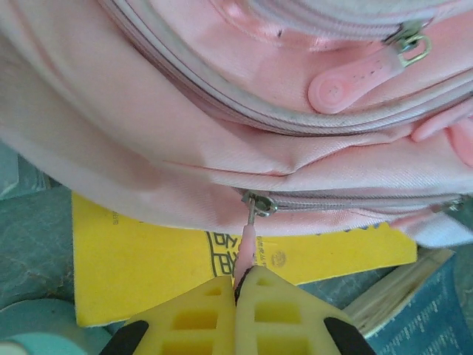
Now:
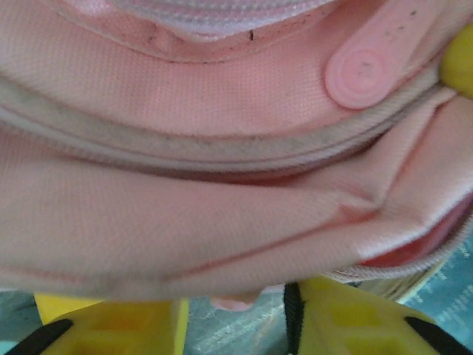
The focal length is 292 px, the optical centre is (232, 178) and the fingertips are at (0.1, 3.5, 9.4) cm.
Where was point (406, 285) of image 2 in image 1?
[381, 316]
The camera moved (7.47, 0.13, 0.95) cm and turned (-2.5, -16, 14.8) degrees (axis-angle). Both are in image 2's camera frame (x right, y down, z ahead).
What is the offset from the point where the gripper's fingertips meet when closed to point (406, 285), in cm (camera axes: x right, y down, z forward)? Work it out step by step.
Match in image 1: (381, 316)
Lens distortion: small
Without the rotation = (381, 316) rotated by (2.5, 16, -14.8) degrees = (538, 268)
Shift in x = 538 − 406 = 132 px
Pixels from centre = 538 − 232 = 306 px
Depth = (focal length × move right − pixels from centre × move ahead) / shift = (292 × 7.47 − 306 × 0.95) / 132 = (2181.24 − 290.7) / 132 = 1890.54 / 132 = 14.3 cm
Right of the camera = (x − centre x) × depth / focal length = (406 − 232) × 14.3 / 292 = 8.5 cm
Down from the camera = (y − centre y) × depth / focal length = (285 − 178) × 14.3 / 292 = 5.2 cm
From the fingertips = (right, down, depth) − fingertips = (8.5, 5.2, 14.3) − (0.1, 3.5, 9.4) = (8.4, 1.7, 4.9) cm
Between the fingers? no
